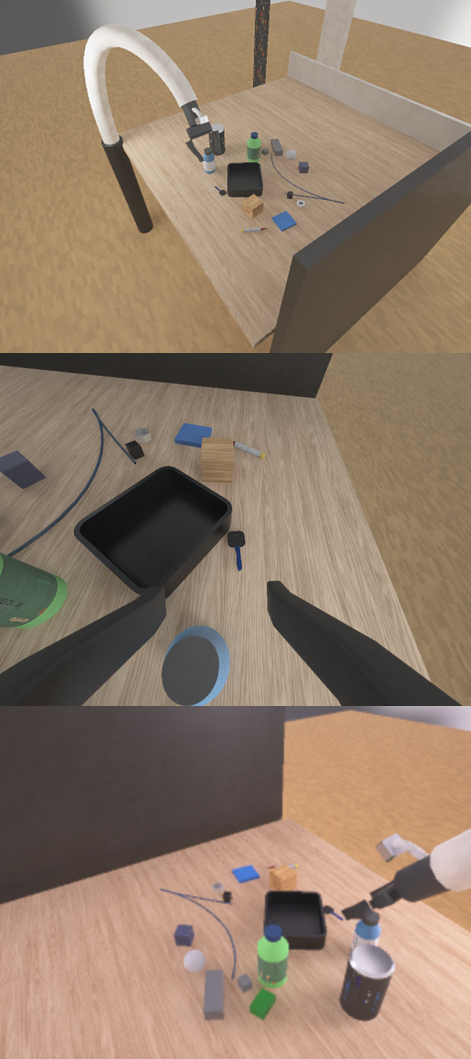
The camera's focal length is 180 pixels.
Who's farther from the camera here, the spot at (x=102, y=457) or the bottle near (x=195, y=666)? the spot at (x=102, y=457)
Estimate the distance between the camera and the key near (x=236, y=543). 251 mm
Give me the direct distance from the tray near (x=156, y=529) to the tile near (x=192, y=435). 217 mm
Let me know the depth of the spot at (x=266, y=703). 171 mm
Answer this for the image: the tray near (x=156, y=529) closer to the camera than the marker near (x=249, y=450)? (Y/N) Y
